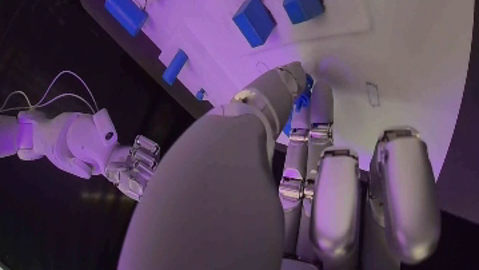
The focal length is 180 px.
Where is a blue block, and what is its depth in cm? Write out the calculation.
Position in the image: (252, 18)
Opposite edges: (243, 4), (267, 38)
Apparent span = √((267 − 243)² + (38 − 4)²) = 42 px
Physical span ≈ 2.2 cm
Distance from the camera = focal length × physical span ÷ apparent span = 180 × 2.2 ÷ 42 = 9.4 cm
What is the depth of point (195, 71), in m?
0.247
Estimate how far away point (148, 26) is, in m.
0.231
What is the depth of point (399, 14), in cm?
6.3
